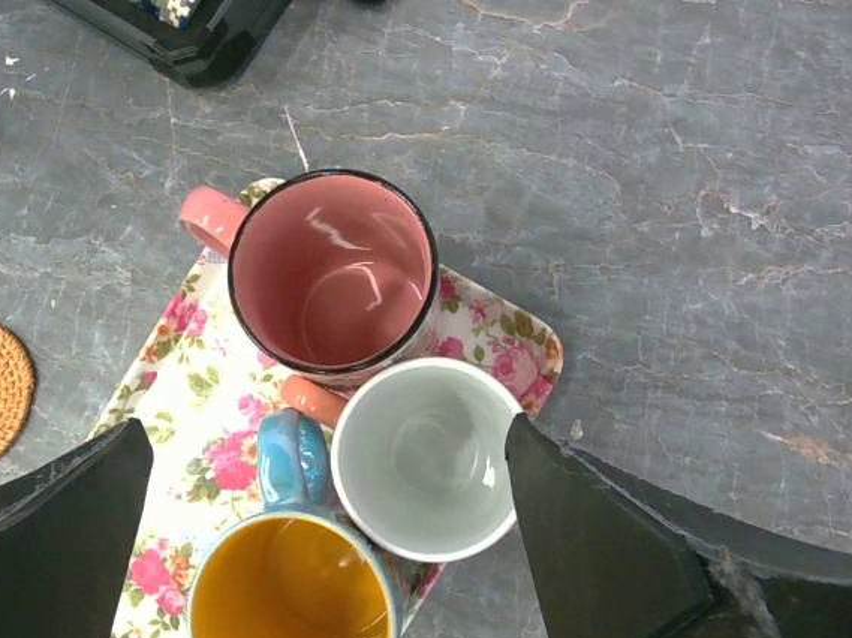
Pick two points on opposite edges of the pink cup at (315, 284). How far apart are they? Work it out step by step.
Actual span ≈ 8.9 cm
Opposite edges: (300, 176), (330, 385)
Span in pixels = √((330 − 300)² + (385 − 176)²) = 211 px
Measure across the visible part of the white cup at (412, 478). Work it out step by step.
Actual span ≈ 7.9 cm
Opposite edges: (396, 366), (425, 560)
Span in pixels = √((425 − 396)² + (560 − 366)²) = 196 px
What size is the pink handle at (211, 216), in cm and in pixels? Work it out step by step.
Actual span ≈ 2.4 cm
Opposite edges: (200, 240), (223, 193)
Span in pixels = √((223 − 200)² + (240 − 193)²) = 52 px
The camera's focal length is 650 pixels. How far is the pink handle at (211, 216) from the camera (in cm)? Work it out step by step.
Distance = focal length × actual span ÷ span in pixels = 650 × 2.4 ÷ 52 = 30.0 cm
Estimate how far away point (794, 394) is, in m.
0.336
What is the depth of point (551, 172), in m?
0.374
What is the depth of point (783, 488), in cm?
33.1
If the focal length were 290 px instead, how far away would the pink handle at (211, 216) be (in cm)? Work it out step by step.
Distance = focal length × actual span ÷ span in pixels = 290 × 2.4 ÷ 52 = 13.4 cm
